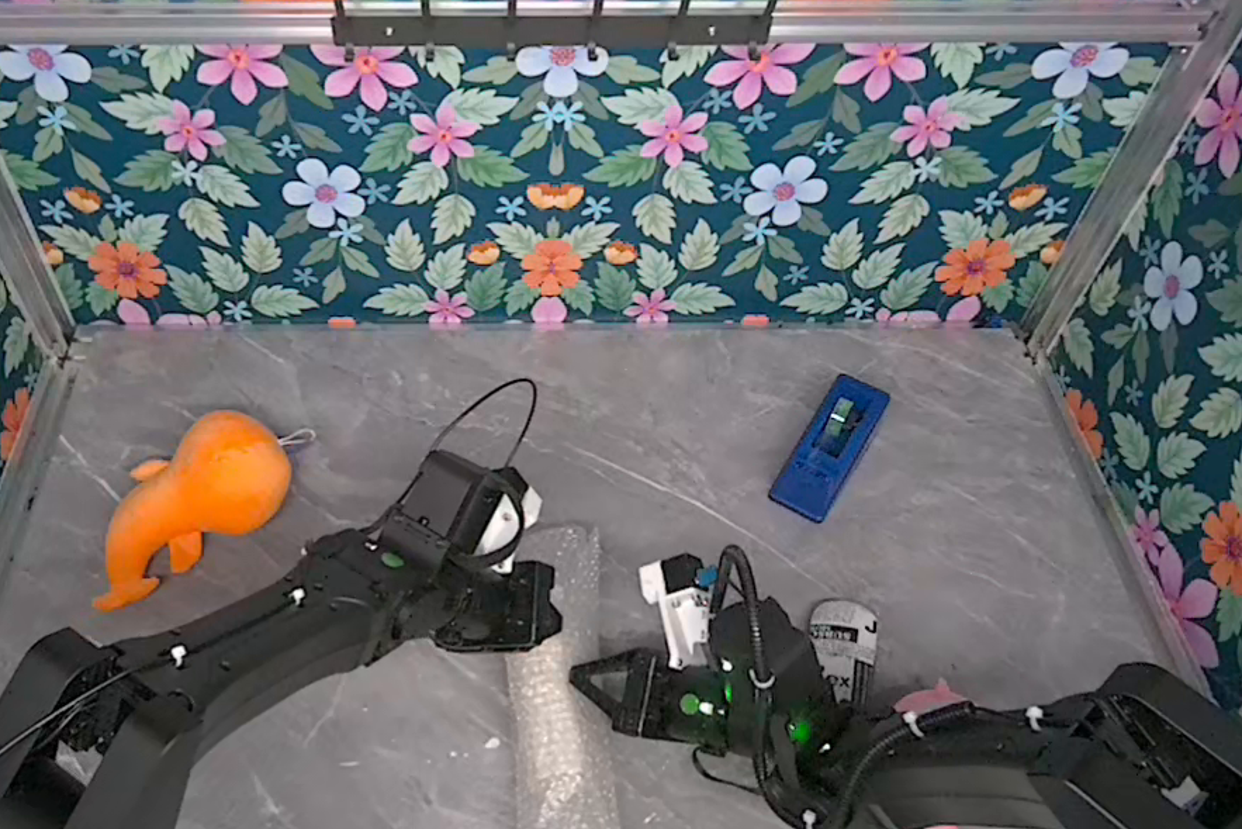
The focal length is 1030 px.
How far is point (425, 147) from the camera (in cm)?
107.9
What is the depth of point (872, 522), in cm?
106.2
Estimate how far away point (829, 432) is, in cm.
107.1
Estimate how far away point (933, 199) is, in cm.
113.1
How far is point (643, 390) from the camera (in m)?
1.17
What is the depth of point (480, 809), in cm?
87.8
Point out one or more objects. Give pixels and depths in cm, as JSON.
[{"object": "clear bubble wrap sheet", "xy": [568, 801], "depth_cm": 81.4}, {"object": "american flag can", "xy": [846, 631], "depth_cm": 94.1}, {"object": "blue tape dispenser box", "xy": [809, 483], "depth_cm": 102.5}, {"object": "orange plush toy", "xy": [228, 473], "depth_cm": 99.9}]
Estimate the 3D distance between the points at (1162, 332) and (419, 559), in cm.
83.9
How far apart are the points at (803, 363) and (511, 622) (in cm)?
58.9
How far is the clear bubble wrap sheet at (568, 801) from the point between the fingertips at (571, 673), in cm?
10.7
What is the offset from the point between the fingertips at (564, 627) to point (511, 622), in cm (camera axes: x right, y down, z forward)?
-4.7, -2.1, -8.9
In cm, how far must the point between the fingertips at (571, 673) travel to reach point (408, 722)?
16.2
